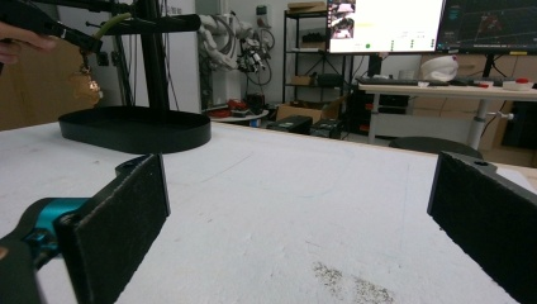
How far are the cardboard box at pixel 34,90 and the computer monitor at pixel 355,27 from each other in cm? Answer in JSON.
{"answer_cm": 200.6}
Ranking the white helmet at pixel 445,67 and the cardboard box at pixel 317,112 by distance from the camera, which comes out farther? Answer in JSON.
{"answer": "cardboard box"}
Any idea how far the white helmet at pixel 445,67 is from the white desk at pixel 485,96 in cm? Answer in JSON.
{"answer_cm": 31.9}
